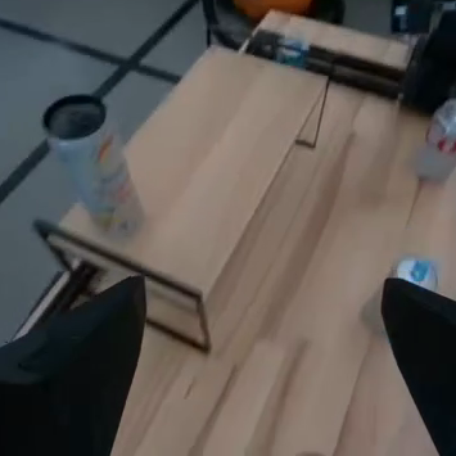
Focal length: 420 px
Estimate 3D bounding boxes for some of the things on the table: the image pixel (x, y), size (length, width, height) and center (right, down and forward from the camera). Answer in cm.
1. silver soda can: [80, 131]; [5.8, 5.5, 30.1]; [-12.2, -0.9, 47.9] cm

